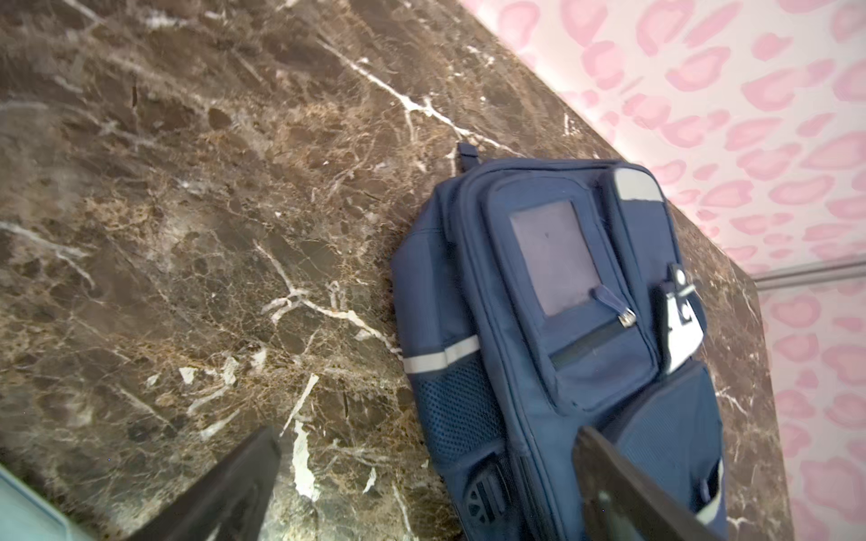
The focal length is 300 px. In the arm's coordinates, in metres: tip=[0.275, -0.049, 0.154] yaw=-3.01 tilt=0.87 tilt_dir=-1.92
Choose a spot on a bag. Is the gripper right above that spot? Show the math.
Bag: at (536, 260)
Where the gripper would land: (320, 399)
Error right in the picture ≈ 0.135 m
Error up in the picture ≈ 0.093 m
Picture right, in the arm's axes = (cos(yaw), sin(yaw)) = (cos(-3.01), sin(-3.01)) = (-0.991, -0.131)
Picture up, in the arm's axes = (-sin(yaw), cos(yaw)) = (0.131, -0.991)
Move = error right · picture right + error up · picture up = 0.135 · (-0.991, -0.131) + 0.093 · (0.131, -0.991) = (-0.122, -0.110) m
New position = tip + move = (0.275, -0.049) + (-0.122, -0.110) = (0.153, -0.159) m
Distance to move = √((-0.122)² + (-0.110)²) = 0.164 m
Lined up (within 0.02 m)? 0.164 ≥ 0.02, so no
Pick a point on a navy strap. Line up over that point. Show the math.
Navy strap: at (467, 151)
Where the gripper would land: (320, 399)
Error right in the picture ≈ 0.141 m
Error up in the picture ≈ 0.239 m
Picture right, in the arm's axes = (cos(yaw), sin(yaw)) = (cos(-3.01), sin(-3.01)) = (-0.991, -0.131)
Picture up, in the arm's axes = (-sin(yaw), cos(yaw)) = (0.131, -0.991)
Move = error right · picture right + error up · picture up = 0.141 · (-0.991, -0.131) + 0.239 · (0.131, -0.991) = (-0.108, -0.255) m
New position = tip + move = (0.275, -0.049) + (-0.108, -0.255) = (0.167, -0.304) m
Distance to move = √((-0.108)² + (-0.255)²) = 0.277 m
Lined up before moving (within 0.02 m)? 0.277 ≥ 0.02, so no
